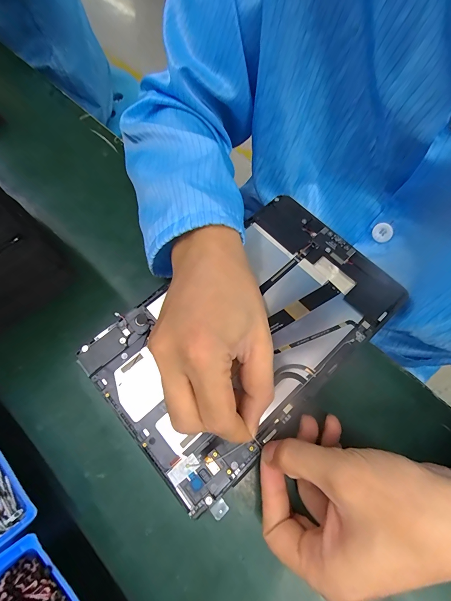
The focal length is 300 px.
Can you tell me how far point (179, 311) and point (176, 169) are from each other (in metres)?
0.131

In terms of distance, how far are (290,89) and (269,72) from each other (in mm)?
24

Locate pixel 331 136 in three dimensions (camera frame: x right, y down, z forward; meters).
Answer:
(0.103, -0.160, 0.288)

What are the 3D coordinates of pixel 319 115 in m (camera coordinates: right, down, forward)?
(0.088, -0.173, 0.276)

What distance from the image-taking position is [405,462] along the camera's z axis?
15.8 centimetres

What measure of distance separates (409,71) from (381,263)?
0.545ft

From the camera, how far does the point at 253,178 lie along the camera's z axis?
34.6 centimetres

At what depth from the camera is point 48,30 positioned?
53.1 centimetres

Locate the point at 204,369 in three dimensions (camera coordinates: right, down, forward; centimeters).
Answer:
(-1.1, 3.7, 15.9)

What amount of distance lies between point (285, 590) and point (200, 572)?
59 mm

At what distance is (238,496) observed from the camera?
22.2cm

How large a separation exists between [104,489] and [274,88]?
35.4cm

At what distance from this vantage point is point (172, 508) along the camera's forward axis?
225 mm

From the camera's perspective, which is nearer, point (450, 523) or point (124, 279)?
point (450, 523)

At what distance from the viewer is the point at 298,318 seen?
0.251 metres

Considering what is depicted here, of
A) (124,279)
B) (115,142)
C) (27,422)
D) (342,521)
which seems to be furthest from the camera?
(115,142)

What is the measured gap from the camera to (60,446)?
0.778 ft

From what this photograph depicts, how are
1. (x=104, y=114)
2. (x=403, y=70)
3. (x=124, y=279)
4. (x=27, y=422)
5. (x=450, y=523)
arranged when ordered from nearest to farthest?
(x=450, y=523), (x=403, y=70), (x=27, y=422), (x=124, y=279), (x=104, y=114)

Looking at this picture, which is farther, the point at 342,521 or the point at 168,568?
the point at 168,568

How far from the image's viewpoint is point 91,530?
21.4 cm

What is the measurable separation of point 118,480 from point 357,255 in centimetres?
27.6

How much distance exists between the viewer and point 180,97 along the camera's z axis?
0.274m

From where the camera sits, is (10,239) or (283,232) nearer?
(10,239)
